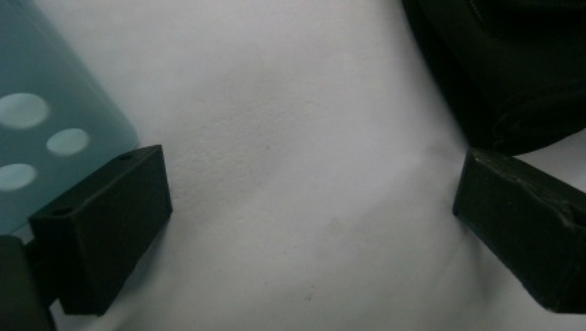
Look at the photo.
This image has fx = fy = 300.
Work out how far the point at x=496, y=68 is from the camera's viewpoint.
8.6 cm.
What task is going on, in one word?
Unclear
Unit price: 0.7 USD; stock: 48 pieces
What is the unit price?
0.7 USD
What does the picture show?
An open black gripper is over a pale surface, with a bluish item with round holes on the left and a black fabric item at the top right.
